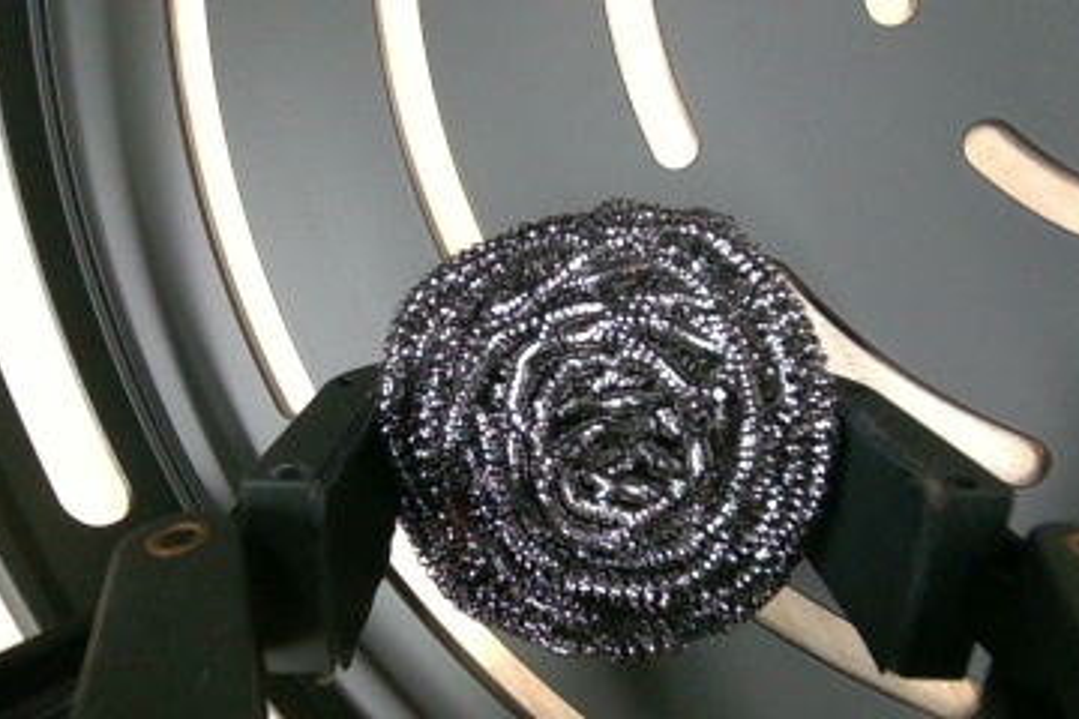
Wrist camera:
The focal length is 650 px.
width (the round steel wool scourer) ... 4.6 centimetres
